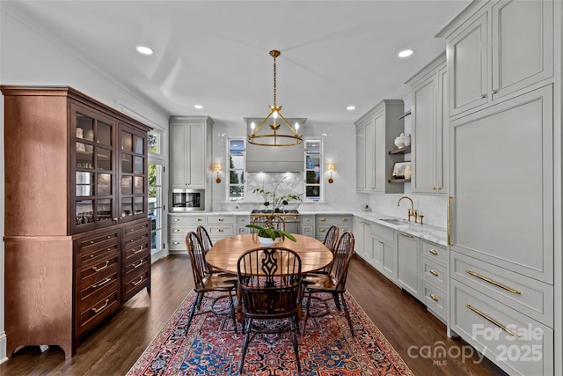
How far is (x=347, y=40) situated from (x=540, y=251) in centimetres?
228

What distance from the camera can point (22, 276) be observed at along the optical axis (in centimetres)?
212

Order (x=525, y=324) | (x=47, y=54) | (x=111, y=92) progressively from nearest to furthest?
(x=525, y=324), (x=47, y=54), (x=111, y=92)

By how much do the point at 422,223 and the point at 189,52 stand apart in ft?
12.4

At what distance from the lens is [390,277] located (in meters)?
3.84

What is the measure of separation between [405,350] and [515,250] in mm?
1196

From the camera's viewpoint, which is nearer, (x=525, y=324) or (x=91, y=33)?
(x=525, y=324)

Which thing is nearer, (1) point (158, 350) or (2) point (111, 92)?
(1) point (158, 350)

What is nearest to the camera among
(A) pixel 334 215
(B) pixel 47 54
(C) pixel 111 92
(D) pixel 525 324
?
(D) pixel 525 324

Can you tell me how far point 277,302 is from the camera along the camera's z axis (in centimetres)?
216

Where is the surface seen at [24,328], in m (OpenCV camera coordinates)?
(-2.06, 1.12, 2.13)

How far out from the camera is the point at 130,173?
311cm

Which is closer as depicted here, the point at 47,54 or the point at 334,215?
the point at 47,54

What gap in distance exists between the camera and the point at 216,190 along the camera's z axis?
236 inches

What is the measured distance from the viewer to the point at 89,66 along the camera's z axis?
3.04 meters

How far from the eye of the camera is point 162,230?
5.25 meters

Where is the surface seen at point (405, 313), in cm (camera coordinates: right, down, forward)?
(137, 138, 296)

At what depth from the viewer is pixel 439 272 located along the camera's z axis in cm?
271

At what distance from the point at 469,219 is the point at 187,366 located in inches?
99.5

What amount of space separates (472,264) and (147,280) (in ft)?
11.6

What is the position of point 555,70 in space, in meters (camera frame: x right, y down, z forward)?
(1.53, -0.65, 1.49)

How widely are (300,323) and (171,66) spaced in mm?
3222

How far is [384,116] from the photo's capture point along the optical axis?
178 inches
